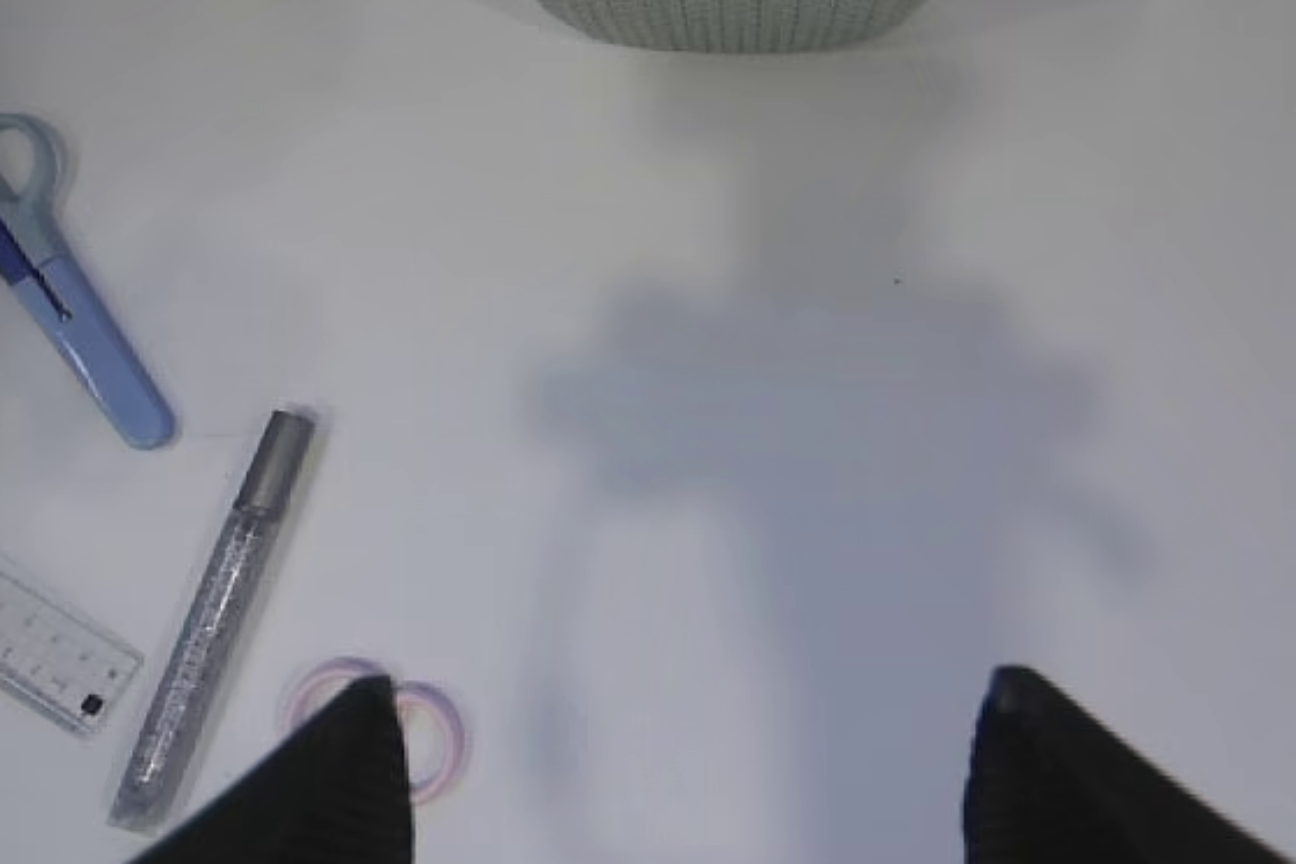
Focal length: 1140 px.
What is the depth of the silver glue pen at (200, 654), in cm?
33.0
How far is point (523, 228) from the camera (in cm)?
36.2
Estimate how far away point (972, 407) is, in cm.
34.7
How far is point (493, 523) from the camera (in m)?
0.351
